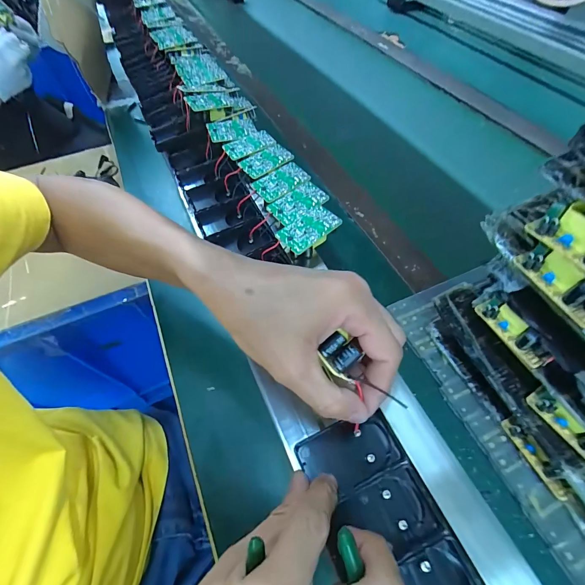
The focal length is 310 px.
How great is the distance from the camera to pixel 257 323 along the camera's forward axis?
184 mm

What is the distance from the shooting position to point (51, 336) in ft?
1.376

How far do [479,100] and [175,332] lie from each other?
0.674m

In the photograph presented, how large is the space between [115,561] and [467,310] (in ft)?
1.402

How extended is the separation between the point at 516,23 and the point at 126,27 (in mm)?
808

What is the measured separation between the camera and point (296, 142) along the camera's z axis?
556 millimetres

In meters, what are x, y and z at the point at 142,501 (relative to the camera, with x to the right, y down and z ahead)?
(-0.168, 0.234, 0.351)

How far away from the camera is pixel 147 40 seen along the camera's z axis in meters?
0.601

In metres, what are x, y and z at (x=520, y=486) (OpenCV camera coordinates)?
(0.188, 0.160, 0.257)

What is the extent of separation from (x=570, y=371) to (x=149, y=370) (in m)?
0.626

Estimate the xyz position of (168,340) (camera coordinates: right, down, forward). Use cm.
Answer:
(-15.6, 6.1, 39.2)

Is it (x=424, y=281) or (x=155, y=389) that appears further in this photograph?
(x=155, y=389)

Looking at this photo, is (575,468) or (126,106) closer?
(575,468)

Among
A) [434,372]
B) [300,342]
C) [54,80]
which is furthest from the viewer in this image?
[54,80]

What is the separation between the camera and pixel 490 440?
278 millimetres

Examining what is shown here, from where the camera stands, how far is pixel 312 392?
190mm

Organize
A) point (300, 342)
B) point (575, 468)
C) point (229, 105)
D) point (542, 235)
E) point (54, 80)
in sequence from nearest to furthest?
1. point (300, 342)
2. point (542, 235)
3. point (575, 468)
4. point (229, 105)
5. point (54, 80)

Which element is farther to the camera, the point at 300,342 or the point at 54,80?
the point at 54,80

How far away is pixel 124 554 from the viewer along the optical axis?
315mm

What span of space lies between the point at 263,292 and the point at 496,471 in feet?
0.851

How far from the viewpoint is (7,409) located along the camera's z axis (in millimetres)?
242

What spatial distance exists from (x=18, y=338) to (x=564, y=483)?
0.592 m

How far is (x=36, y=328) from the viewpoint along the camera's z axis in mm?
405
